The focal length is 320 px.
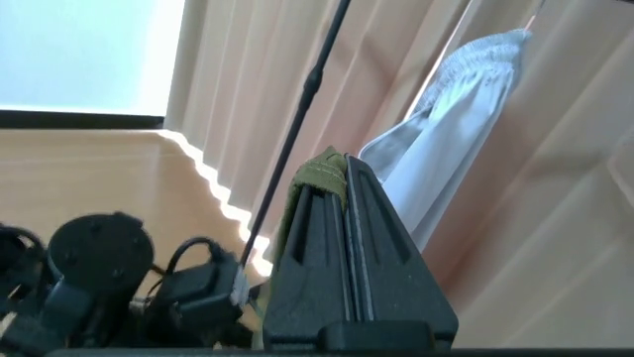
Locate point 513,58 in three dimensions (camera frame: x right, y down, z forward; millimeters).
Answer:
(232, -144, 379)

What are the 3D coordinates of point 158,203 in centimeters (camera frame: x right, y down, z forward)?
(-62.4, 9.4, 126.3)

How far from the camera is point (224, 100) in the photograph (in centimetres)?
123.2

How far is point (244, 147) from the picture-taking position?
122.6 centimetres

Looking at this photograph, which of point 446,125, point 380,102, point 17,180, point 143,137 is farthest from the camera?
point 143,137

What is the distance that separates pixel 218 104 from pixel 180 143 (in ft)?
1.283

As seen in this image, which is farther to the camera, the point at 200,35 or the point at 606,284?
the point at 200,35

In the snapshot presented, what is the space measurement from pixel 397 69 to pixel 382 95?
0.074m

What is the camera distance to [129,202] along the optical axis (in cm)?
121.6

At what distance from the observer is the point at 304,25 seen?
3.027 feet

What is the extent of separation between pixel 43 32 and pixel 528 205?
185.1cm

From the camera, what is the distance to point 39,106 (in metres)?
1.483

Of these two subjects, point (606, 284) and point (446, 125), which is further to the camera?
point (606, 284)

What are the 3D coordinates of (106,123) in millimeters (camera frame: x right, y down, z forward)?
(-1042, -278, 1574)

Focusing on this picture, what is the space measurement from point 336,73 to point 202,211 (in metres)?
0.797

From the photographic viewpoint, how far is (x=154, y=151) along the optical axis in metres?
1.508

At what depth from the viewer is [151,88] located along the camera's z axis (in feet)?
5.552

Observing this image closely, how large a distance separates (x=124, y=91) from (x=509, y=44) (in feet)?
5.854

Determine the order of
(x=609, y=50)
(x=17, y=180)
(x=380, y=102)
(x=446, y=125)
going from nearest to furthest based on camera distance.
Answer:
(x=446, y=125)
(x=609, y=50)
(x=380, y=102)
(x=17, y=180)

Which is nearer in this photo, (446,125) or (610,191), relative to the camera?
(446,125)

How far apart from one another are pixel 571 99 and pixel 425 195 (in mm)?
370

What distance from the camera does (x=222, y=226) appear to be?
1.284 m

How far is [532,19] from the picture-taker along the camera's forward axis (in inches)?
21.33
